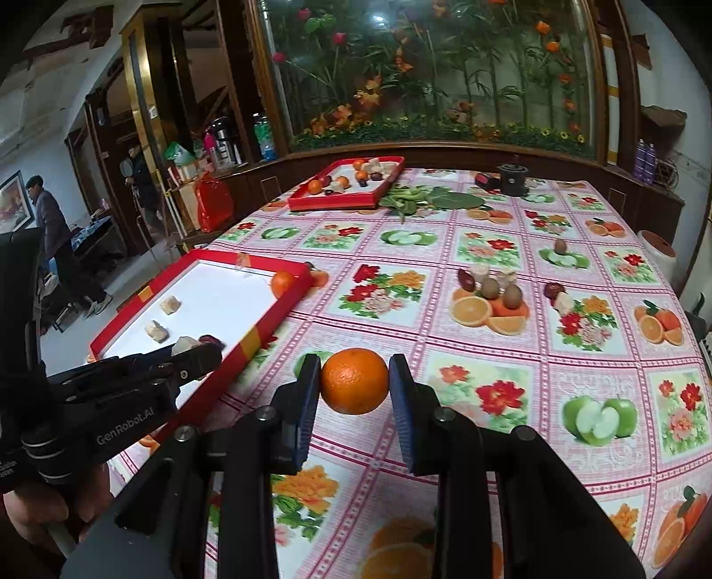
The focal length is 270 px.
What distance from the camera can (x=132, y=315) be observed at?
310 mm

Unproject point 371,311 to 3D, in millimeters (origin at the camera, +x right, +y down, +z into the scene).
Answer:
(19, 17, 271)

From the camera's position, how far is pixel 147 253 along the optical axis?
2.68 metres

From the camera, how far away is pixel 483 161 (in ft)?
3.33

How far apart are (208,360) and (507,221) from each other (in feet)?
1.43

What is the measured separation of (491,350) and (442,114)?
4.080 ft

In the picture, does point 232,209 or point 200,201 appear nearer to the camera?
point 200,201

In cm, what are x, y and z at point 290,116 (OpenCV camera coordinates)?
(-34.0, -97.3, 125.8)

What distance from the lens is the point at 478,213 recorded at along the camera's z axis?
408 mm

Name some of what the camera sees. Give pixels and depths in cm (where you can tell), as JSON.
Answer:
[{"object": "tray", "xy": [263, 332], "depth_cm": 25.1}, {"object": "person", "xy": [49, 227]}, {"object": "orange", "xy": [355, 381], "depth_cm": 10.1}]

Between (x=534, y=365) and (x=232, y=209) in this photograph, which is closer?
(x=534, y=365)

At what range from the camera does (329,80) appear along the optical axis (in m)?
1.07

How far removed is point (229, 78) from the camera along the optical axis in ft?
3.55

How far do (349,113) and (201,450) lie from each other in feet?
4.64

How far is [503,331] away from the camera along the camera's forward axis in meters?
0.22

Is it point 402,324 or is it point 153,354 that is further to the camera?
point 402,324

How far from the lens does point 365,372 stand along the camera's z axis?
10.3 centimetres

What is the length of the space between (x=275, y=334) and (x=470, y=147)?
45.58 inches
